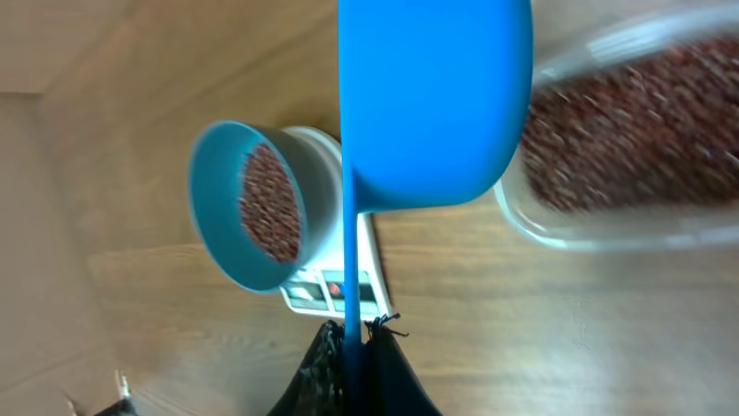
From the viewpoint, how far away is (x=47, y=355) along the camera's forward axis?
2.823 ft

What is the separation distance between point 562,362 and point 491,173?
29.9 centimetres

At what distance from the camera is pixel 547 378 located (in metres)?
0.33

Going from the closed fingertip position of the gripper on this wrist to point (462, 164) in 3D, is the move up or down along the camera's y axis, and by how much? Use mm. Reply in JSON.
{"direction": "up", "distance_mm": 45}

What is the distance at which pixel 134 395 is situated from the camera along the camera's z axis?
0.94 metres

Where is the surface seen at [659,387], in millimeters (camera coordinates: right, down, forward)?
(223, 138, 282)

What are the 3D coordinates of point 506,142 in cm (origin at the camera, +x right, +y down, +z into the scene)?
(3.4, -1.5, 9.0)

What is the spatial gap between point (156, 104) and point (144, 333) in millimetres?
516

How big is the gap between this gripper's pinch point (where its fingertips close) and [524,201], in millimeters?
204

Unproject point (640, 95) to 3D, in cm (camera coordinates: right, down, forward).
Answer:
(16.2, -6.5, 21.9)

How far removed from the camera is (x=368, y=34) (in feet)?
0.26

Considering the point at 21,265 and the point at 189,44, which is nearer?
the point at 189,44

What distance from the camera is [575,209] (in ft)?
0.84

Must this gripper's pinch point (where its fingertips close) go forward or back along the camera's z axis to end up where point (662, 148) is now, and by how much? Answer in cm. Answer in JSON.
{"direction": "forward", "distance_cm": 12.5}

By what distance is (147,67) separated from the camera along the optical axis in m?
0.58

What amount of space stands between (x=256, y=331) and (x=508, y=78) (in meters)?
0.56

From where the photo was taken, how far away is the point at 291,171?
0.30 metres

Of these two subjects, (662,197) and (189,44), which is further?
(189,44)

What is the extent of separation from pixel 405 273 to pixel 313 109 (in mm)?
203

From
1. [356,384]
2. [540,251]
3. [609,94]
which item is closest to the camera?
[356,384]

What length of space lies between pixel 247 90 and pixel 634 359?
1.558ft

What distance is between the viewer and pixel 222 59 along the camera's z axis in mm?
477

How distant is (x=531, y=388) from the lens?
0.34 m

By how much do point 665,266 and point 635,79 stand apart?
13.7 centimetres

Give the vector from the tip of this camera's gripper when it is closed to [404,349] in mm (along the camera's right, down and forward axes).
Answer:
(43, 124, 319)

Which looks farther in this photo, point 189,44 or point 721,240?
point 189,44

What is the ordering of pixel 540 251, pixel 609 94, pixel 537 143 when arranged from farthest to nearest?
pixel 540 251 → pixel 537 143 → pixel 609 94
